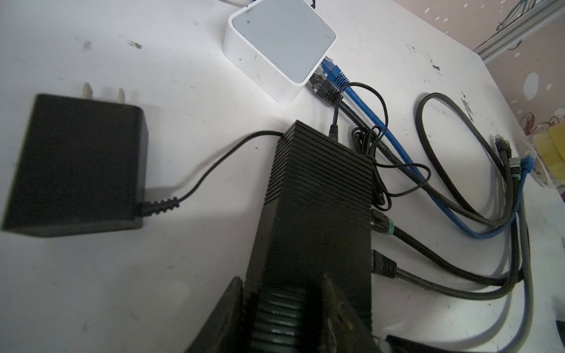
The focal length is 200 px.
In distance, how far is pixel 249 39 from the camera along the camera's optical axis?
0.14 m

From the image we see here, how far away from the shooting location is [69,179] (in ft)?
0.23

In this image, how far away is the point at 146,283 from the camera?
0.09 metres

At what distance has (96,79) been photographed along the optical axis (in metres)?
0.11

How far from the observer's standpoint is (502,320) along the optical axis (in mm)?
195

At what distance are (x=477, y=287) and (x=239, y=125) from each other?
0.881ft

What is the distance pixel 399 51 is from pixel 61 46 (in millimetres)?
391

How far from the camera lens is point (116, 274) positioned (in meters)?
0.09

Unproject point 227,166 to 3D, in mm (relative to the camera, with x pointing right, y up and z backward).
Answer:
(-34, 4, -125)

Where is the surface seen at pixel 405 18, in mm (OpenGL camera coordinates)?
(245, 283, -389)

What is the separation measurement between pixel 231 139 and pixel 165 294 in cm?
8.6

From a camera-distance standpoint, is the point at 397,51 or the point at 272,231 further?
the point at 397,51

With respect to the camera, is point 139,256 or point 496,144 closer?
point 139,256

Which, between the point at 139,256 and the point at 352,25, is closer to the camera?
the point at 139,256

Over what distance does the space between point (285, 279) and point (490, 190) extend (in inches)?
14.22

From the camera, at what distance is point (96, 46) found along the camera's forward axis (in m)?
0.12

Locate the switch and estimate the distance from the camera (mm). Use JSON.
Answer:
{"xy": [321, 189], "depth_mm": 116}

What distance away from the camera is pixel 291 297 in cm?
8.9
